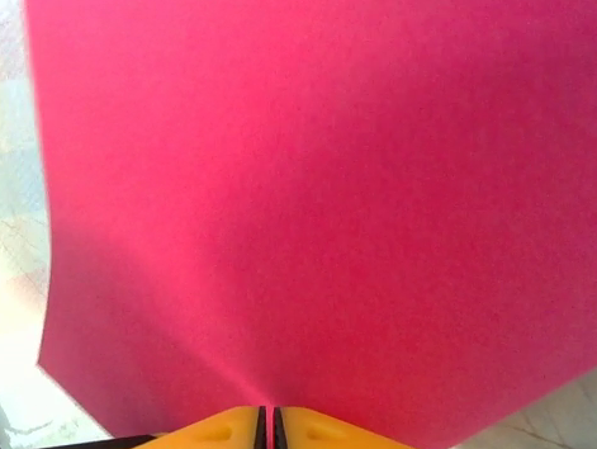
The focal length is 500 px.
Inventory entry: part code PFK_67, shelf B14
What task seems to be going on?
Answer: The gripper seems to be holding or reaching for a bright pink-red sheet.
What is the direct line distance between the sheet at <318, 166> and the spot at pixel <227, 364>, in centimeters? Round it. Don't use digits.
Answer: six centimetres
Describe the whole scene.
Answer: A smooth pink-red sheet, possibly paper, covers nearly all of the view, with a pointed corner at the lower left. Two yellow fingertips meet at the bottom edge. Behind the sheet, a pale, blurry background shows along the left side and in the lower right corner.
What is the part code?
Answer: PFK_67
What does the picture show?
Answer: A close-up of a bright pink-red sheet filling most of the view, with yellow gripper fingers at the bottom edge.
